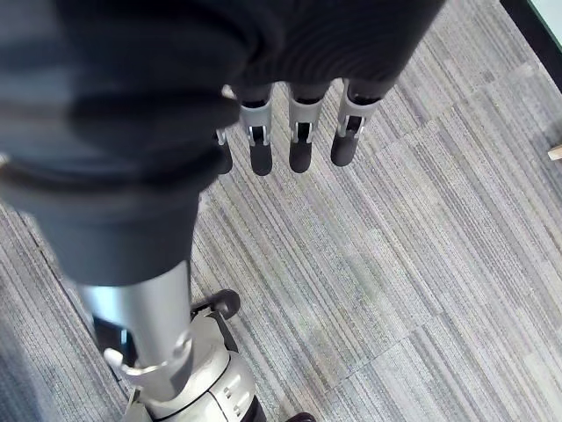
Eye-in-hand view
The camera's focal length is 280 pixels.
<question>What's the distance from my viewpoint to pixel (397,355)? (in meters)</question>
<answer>0.500</answer>
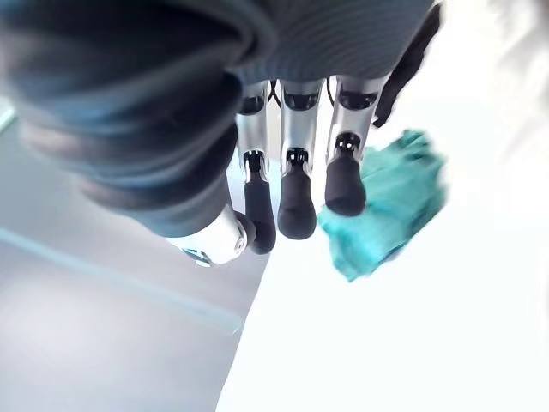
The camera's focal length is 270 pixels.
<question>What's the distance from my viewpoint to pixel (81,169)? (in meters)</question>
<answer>0.082</answer>
